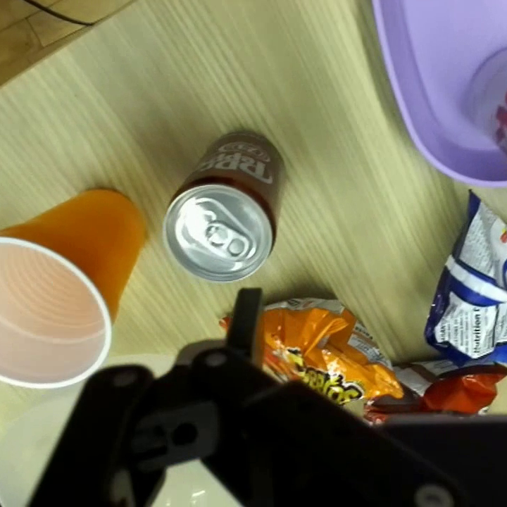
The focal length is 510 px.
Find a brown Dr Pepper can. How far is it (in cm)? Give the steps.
Position in the image: (224, 206)
Opposite edges: (188, 176), (274, 239)
Apparent span = sqrt((274 - 188)**2 + (239 - 176)**2) = 107 px
Real span ~ 5.2 cm
Distance from the camera = focal length * real span / apparent span = 510 * 5.2 / 107 = 24.8 cm
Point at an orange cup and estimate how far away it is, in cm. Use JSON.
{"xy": [27, 286], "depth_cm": 31.8}
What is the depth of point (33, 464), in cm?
40.9
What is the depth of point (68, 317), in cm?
32.4
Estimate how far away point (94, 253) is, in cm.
27.8
